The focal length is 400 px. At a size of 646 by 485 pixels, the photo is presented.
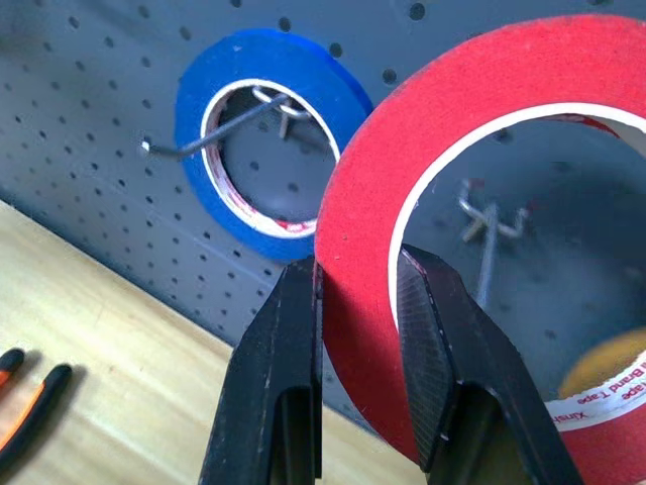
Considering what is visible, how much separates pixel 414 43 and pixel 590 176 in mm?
80

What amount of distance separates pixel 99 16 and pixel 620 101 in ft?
0.734

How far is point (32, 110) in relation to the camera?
26.6cm

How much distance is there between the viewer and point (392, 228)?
0.089m

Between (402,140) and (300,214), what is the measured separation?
0.125m

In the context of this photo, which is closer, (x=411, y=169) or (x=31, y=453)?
(x=411, y=169)

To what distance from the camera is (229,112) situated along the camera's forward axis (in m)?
0.194

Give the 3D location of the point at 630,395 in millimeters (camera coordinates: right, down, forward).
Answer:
(75, 37, 96)

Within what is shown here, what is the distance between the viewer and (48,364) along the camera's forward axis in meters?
0.284

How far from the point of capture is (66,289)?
0.324 m

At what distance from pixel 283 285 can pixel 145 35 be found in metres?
0.171

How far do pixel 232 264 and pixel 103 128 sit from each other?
0.116m

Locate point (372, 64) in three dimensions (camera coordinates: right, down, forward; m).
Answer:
(0.021, -0.069, 0.155)

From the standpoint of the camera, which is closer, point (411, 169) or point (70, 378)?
point (411, 169)

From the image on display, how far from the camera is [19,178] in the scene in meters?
0.330

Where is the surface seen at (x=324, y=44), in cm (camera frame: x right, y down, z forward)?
(0.2, -7.8, 15.7)

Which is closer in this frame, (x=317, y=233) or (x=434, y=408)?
(x=434, y=408)

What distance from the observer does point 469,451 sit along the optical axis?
0.200 feet

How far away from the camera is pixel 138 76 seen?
20.7 cm

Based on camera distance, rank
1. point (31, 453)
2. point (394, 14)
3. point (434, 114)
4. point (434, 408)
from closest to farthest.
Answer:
1. point (434, 408)
2. point (434, 114)
3. point (394, 14)
4. point (31, 453)

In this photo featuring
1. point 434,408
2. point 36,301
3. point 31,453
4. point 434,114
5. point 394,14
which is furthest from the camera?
point 36,301

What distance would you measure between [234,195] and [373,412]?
15.4 cm

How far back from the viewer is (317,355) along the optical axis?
65mm
